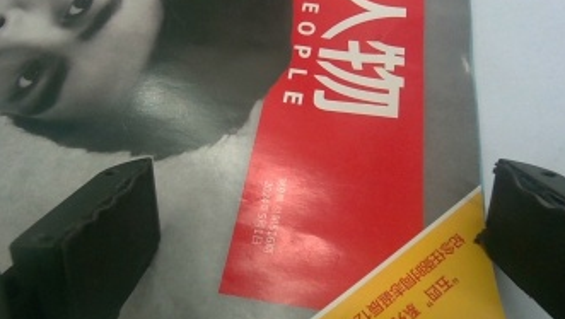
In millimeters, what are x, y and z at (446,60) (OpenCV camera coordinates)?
(55, -33, 122)

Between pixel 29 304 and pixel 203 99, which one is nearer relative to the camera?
pixel 29 304

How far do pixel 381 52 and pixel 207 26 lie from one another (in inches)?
2.42

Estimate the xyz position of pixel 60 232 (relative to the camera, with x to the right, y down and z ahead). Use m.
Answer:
(-0.036, 0.012, 0.060)

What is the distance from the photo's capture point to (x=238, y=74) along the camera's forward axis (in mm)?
122

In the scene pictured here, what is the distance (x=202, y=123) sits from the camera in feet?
0.375

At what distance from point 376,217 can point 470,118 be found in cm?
5.0

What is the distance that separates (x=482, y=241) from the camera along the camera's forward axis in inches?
3.32

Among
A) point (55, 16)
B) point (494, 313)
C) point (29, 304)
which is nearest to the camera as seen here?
point (29, 304)

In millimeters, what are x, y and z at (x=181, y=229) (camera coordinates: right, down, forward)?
(-24, 17, 89)

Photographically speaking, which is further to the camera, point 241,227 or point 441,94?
point 441,94

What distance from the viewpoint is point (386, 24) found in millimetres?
129

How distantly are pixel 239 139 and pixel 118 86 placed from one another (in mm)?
47

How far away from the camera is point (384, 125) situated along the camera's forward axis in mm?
112

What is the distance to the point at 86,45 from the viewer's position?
5.05 inches

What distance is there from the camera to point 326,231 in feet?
0.287

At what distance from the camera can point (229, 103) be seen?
11.7cm

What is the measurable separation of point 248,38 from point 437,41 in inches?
2.58

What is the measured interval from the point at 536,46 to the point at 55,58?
16.6 cm

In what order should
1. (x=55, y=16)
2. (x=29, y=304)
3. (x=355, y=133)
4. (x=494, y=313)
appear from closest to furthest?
1. (x=29, y=304)
2. (x=494, y=313)
3. (x=355, y=133)
4. (x=55, y=16)

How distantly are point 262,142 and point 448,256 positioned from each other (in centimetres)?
5.3

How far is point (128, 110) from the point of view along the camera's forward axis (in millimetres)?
117

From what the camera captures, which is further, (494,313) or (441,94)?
(441,94)
